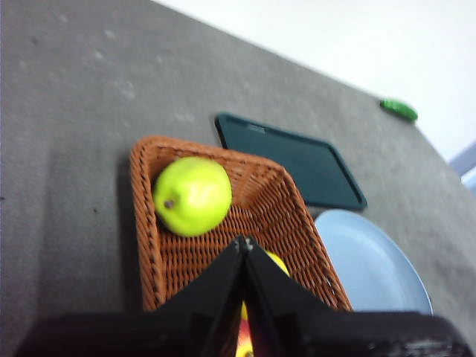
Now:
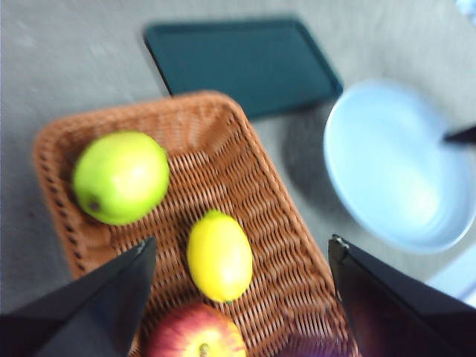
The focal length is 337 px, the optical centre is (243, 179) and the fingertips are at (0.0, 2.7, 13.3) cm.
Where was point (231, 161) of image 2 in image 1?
[275, 220]
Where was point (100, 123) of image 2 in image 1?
[184, 149]
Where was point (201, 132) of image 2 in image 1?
[253, 188]
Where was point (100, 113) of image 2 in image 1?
[186, 143]
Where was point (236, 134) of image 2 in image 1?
[285, 197]
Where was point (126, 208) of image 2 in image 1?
[195, 214]
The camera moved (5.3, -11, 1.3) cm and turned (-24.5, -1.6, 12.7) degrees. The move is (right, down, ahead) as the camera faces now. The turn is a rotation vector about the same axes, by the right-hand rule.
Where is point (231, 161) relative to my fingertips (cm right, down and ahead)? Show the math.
Match in image 1: (275, 220)
Lens distortion: small
With the camera's turn undone = (275, 220) rotated by (24.5, 1.6, -12.7) degrees = (278, 64)
Shift in y = 64 - 161 = -97 px
Pixels from centre = 64 - 179 = -115 px
Depth = (focal length * move down - pixels from centre * move ahead) / shift = (337 * (-11) - (-115) * 1.3) / (-97) = (-3707 - (-149.5)) / (-97) = -3557.5 / (-97) = 36.7 cm
Right of the camera = (x - centre x) * depth / focal length = (231 - 243) * 36.7 / 337 = -1.3 cm
Down from the camera = (y - centre y) * depth / focal length = (161 - 179) * 36.7 / 337 = -2.0 cm
From the fingertips = (right, down, depth) - fingertips = (-1.3, -2.0, 36.7) - (0.0, 2.7, 13.3) = (-1.3, -4.7, 23.4) cm
Between the fingers? no
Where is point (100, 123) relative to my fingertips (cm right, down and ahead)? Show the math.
Match in image 1: (184, 149)
Lens distortion: small
With the camera's turn undone = (184, 149) rotated by (24.5, 1.6, -12.7) degrees = (163, 5)
Shift in y = 5 - 123 = -118 px
Pixels from centre = 5 - 179 = -174 px
Depth = (focal length * move down - pixels from centre * move ahead) / shift = (337 * (-11) - (-174) * 1.3) / (-118) = (-3707 - (-226.2)) / (-118) = -3480.8 / (-118) = 29.5 cm
Right of the camera = (x - centre x) * depth / focal length = (100 - 243) * 29.5 / 337 = -12.5 cm
Down from the camera = (y - centre y) * depth / focal length = (123 - 179) * 29.5 / 337 = -4.9 cm
From the fingertips = (right, down, depth) - fingertips = (-12.5, -4.9, 29.5) - (0.0, 2.7, 13.3) = (-12.5, -7.6, 16.2) cm
Between the fingers? no
